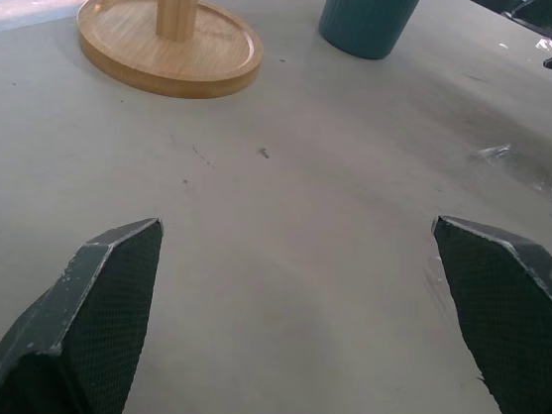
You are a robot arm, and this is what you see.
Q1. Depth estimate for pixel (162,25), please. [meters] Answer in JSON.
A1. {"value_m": 0.254}

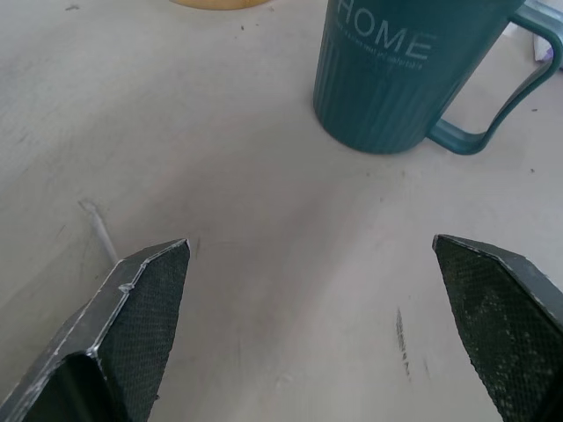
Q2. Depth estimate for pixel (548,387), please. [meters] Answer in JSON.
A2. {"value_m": 0.060}

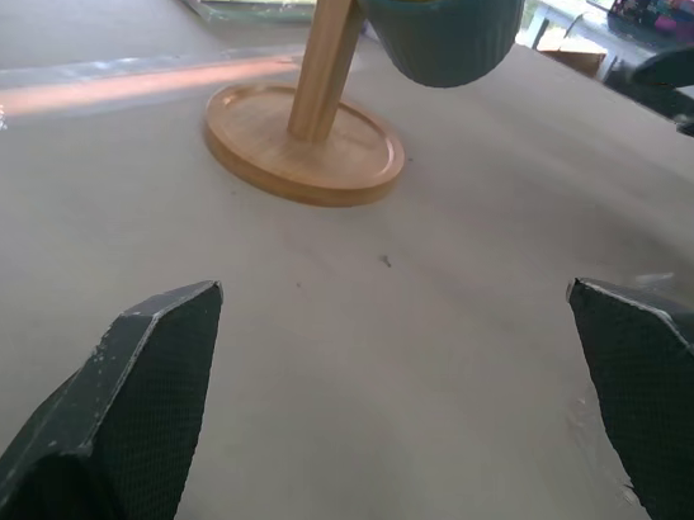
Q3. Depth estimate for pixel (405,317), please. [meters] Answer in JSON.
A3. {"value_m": 0.222}

